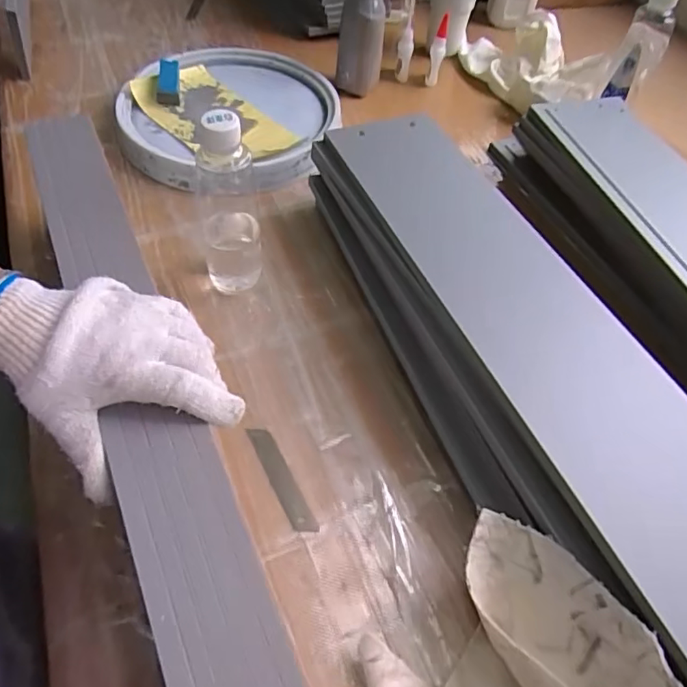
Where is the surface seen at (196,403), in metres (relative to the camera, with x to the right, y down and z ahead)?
(-0.090, 0.036, 0.334)

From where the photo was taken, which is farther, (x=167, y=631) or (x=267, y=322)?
(x=267, y=322)

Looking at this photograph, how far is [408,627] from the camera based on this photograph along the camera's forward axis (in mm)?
410

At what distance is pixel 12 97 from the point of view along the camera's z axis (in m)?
0.751

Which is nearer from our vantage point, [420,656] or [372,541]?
[420,656]

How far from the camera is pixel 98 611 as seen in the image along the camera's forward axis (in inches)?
15.57

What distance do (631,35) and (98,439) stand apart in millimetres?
835

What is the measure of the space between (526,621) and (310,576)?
15.2cm

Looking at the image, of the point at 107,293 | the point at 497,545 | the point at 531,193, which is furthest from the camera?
the point at 531,193

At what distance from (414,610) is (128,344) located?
28.0cm

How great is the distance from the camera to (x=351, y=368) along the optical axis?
0.546m

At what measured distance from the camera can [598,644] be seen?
0.358m

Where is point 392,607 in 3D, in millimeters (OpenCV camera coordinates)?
(35, 191, 417)

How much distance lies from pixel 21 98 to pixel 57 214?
0.451 metres

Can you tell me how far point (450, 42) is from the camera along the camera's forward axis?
0.902 metres

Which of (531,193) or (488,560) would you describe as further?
(531,193)

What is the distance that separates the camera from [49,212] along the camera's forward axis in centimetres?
44.2

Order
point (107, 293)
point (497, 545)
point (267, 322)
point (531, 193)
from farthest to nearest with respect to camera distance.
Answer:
point (531, 193) → point (267, 322) → point (497, 545) → point (107, 293)

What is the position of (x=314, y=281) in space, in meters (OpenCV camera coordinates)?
(-0.032, -0.069, 0.599)

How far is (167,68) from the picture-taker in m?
0.726

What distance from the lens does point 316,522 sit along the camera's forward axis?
44.6 cm

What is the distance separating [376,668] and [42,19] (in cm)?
110.2

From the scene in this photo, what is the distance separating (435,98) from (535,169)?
0.234 meters
